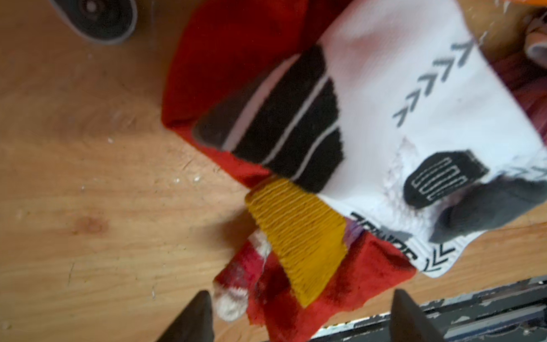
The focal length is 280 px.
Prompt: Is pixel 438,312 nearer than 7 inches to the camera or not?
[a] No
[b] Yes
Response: a

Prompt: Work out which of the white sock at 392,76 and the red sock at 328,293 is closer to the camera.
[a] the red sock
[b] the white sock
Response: b

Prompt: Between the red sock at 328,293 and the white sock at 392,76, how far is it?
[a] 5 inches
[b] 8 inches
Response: a

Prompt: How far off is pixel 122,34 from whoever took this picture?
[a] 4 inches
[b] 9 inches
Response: a

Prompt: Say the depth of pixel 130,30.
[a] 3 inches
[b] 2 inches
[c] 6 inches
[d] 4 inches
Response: d

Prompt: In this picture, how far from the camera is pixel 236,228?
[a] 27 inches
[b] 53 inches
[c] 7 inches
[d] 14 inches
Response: c

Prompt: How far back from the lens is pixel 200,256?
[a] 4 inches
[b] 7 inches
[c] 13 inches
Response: b

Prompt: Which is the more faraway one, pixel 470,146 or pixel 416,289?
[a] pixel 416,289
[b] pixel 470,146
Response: a

